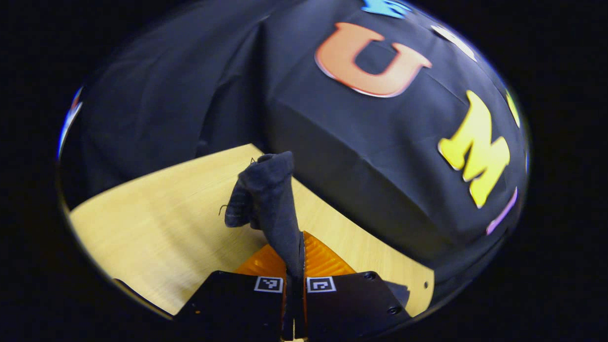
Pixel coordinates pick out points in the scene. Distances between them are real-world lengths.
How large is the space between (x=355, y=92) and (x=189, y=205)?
468mm

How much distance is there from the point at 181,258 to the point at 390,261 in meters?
0.558

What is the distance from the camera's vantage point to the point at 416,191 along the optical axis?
1.234 ft

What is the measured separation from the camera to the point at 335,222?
404 mm

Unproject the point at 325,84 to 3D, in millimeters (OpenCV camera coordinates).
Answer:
(61, -268, 370)

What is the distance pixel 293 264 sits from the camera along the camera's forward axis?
0.286 ft

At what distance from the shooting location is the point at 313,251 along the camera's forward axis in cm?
10.6

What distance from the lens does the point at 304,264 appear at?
3.54 inches

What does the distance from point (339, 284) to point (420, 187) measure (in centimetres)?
44.2

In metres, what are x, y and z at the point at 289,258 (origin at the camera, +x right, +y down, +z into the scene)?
(-0.009, 0.066, 0.089)

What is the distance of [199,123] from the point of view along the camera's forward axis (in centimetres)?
53.7

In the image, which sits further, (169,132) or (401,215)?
(169,132)

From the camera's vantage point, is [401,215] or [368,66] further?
[401,215]

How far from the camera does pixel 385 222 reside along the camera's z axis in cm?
44.2

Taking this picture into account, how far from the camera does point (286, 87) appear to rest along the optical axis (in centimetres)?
40.5

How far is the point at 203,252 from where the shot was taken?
6.47 inches

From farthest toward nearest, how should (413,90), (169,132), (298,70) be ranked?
1. (169,132)
2. (298,70)
3. (413,90)

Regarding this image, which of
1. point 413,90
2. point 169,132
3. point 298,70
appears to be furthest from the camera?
point 169,132

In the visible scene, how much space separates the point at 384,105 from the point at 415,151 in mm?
162

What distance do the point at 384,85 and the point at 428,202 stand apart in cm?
40.6

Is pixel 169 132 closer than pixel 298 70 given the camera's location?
No

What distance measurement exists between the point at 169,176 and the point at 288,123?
0.351m

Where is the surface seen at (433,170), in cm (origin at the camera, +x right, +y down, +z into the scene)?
(37.3, -0.4, 33.9)
